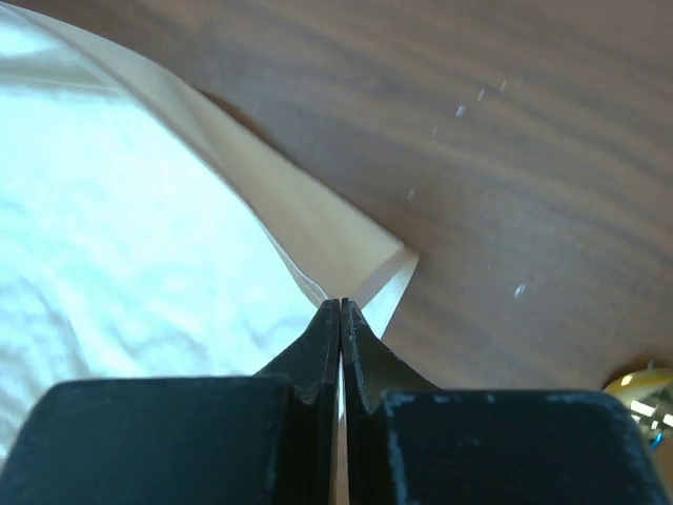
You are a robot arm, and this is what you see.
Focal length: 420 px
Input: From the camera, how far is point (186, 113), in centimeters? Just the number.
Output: 25.9
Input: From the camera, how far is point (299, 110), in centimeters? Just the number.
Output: 25.4
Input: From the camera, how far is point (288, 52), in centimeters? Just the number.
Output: 25.0
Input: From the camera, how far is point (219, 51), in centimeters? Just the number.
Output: 25.8
